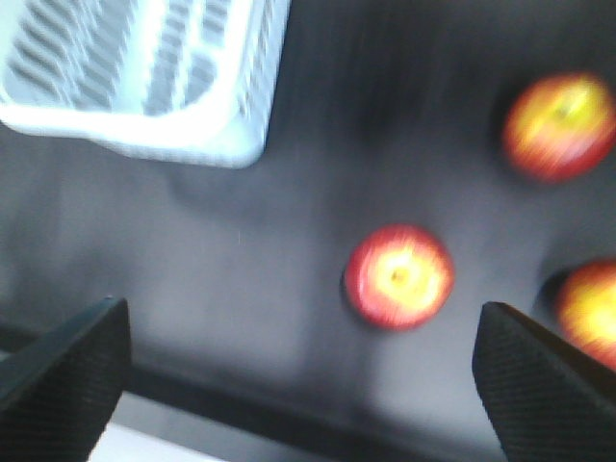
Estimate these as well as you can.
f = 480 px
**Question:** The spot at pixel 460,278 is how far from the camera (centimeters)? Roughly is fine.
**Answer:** Estimated at 39 cm.

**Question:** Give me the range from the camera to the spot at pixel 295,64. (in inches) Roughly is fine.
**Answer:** That's 18 in.

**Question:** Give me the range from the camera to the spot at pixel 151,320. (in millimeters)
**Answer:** About 429 mm from the camera.

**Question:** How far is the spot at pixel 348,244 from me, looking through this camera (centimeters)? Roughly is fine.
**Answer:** About 41 cm from the camera.

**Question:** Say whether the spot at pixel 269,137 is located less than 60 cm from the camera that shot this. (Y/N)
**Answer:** Y

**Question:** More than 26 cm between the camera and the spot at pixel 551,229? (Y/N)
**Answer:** Y

